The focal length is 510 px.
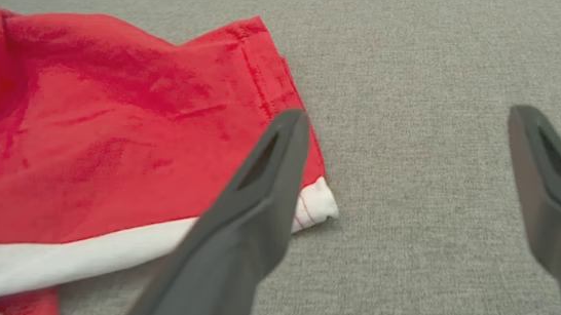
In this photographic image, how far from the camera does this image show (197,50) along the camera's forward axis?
278 mm

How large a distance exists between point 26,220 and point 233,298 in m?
0.17

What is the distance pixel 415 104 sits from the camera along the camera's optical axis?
0.26 m

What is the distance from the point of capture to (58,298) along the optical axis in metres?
0.22

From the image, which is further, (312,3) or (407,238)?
(312,3)

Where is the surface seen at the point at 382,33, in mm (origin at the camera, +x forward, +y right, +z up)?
(316, 65, 79)

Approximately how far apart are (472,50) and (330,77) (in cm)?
8.7

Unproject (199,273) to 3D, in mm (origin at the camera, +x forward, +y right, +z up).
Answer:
(77, -10, -16)

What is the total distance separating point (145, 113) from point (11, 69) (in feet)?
0.23

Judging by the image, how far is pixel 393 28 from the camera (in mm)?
321

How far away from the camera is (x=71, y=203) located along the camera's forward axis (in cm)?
23.0

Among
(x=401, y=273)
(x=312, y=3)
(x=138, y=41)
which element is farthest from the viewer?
(x=312, y=3)

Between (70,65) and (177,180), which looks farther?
(70,65)

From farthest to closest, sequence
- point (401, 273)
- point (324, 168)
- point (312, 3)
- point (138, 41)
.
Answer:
point (312, 3)
point (138, 41)
point (324, 168)
point (401, 273)

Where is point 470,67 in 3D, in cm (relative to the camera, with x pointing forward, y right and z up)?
(27.4, 10.8, 5.0)

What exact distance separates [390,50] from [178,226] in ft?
0.52

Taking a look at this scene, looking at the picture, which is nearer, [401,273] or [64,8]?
[401,273]

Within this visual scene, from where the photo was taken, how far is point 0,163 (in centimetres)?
26.3

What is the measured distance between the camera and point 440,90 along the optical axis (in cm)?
26.3

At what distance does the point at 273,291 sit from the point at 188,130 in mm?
98

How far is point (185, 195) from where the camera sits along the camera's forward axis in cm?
23.4

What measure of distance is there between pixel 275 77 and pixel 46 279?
0.13 metres

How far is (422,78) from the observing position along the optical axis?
0.27m
